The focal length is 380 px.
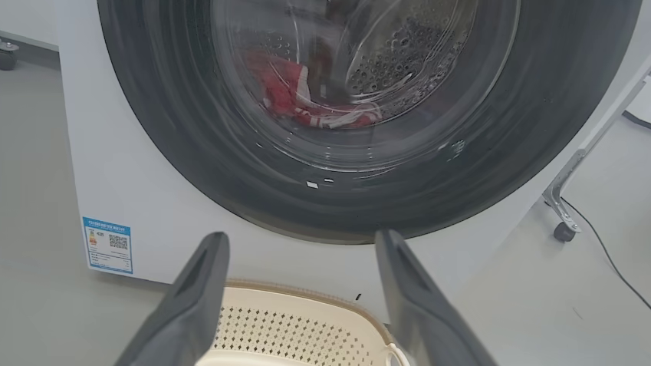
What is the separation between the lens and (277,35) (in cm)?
41.3

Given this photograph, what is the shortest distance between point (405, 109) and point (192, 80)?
0.247 metres

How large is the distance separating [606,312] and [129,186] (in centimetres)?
106.3

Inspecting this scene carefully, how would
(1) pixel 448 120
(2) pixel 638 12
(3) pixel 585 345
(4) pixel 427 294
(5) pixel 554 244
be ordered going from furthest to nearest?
(5) pixel 554 244 → (3) pixel 585 345 → (1) pixel 448 120 → (2) pixel 638 12 → (4) pixel 427 294

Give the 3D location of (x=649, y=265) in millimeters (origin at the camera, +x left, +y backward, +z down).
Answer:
(-969, -1171, 246)

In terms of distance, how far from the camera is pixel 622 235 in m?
1.274

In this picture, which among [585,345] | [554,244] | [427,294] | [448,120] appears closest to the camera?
[427,294]

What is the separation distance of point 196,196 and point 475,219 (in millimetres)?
344

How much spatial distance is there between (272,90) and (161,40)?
14.9cm

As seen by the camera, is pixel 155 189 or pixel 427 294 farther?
pixel 155 189

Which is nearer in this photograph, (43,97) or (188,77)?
(188,77)

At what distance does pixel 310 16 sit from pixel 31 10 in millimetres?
809

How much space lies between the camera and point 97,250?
505 millimetres

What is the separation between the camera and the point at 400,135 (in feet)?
1.431

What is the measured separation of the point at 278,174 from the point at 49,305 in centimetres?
38.8

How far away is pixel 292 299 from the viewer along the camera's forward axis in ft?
1.560

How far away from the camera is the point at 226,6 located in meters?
0.344

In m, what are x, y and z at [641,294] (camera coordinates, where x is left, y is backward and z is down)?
(-0.830, -1.030, 0.293)

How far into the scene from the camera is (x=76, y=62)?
345mm

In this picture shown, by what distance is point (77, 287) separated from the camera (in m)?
0.520

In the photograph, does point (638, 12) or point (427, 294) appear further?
point (638, 12)

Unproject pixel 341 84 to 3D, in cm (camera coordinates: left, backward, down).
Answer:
(-1.9, -45.9, -11.8)

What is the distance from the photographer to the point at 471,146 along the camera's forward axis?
399 millimetres
